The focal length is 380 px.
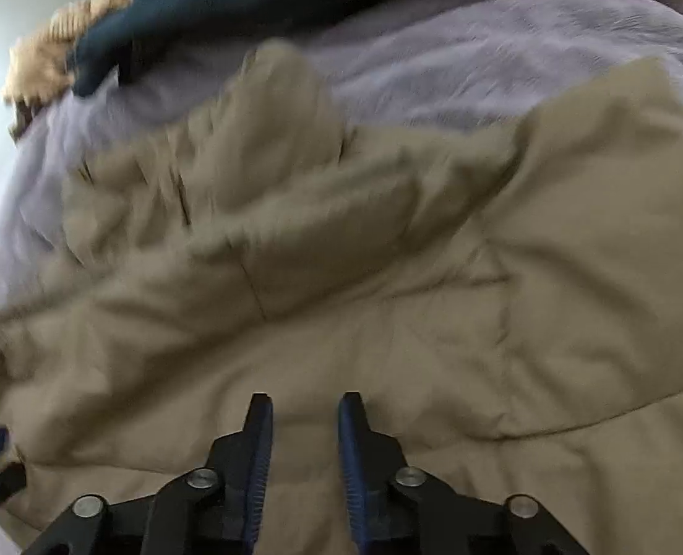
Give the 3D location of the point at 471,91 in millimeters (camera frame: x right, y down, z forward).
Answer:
(85, -119, 213)

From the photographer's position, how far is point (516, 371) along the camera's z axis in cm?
12.6

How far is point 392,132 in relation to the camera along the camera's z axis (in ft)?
0.647

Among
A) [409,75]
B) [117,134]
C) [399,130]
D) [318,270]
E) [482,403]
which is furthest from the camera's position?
[117,134]

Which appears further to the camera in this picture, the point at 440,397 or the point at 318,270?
the point at 318,270

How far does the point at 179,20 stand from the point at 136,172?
157 mm

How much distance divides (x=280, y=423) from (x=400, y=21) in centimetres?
31.4

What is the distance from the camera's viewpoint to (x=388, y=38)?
0.878 feet

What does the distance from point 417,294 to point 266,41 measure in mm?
302

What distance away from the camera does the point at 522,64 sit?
0.665 feet

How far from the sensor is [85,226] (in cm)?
23.1

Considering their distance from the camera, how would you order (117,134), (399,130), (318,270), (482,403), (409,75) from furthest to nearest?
(117,134) > (409,75) > (399,130) > (318,270) > (482,403)

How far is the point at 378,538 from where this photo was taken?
0.060m

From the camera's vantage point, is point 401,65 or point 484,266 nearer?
point 484,266

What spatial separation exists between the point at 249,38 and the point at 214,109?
5.68 inches

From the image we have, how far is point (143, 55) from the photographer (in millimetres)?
314

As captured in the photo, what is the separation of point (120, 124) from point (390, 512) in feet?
1.314

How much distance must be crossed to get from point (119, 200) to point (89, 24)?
35.97 inches

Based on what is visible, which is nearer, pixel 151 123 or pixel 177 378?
pixel 177 378

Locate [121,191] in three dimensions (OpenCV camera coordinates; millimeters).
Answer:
(-159, -66, 240)

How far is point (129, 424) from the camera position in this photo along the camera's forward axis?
0.504ft

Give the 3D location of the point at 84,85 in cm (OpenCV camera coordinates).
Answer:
(-26.8, -21.6, 30.2)

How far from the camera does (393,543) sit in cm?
6.1
